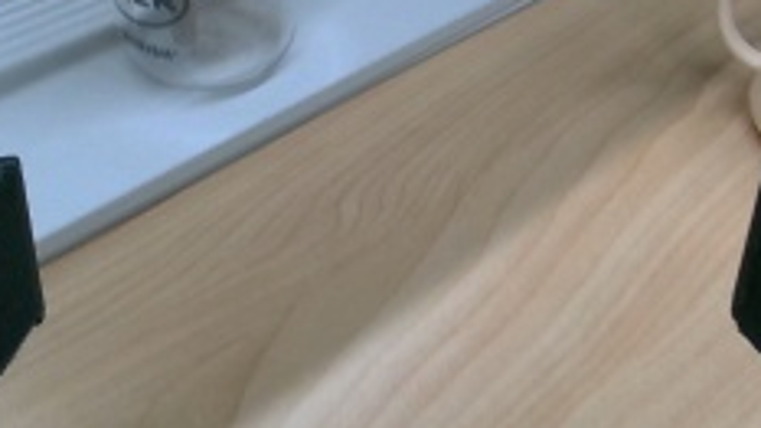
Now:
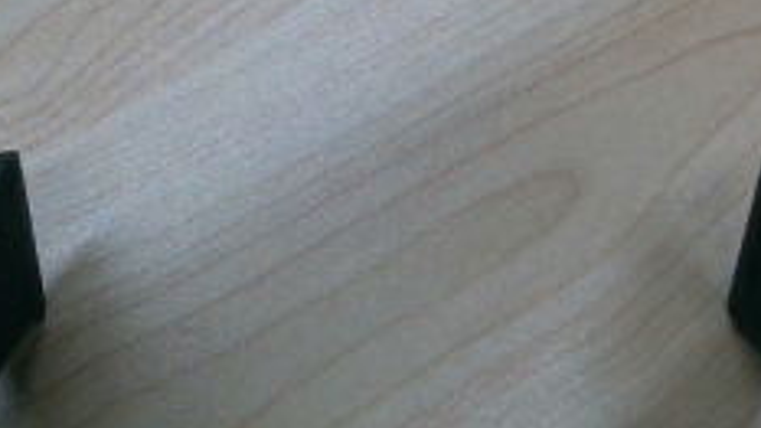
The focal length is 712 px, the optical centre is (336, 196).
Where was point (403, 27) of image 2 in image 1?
out of view
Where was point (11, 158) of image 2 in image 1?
on the gripper
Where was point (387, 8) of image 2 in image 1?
out of view
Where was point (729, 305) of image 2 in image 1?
on the gripper
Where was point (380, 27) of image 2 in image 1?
out of view
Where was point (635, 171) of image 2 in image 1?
out of view
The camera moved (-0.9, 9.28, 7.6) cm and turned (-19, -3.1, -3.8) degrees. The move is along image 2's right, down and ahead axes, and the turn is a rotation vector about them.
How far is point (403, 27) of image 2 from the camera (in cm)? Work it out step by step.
Same point in image 1: out of view, so can't triangulate
Depth by eye ≈ 11.4 cm
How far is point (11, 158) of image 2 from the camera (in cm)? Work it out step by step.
Same point in image 1: it moves with the camera, so can't triangulate
Depth by eye ≈ 8.1 cm
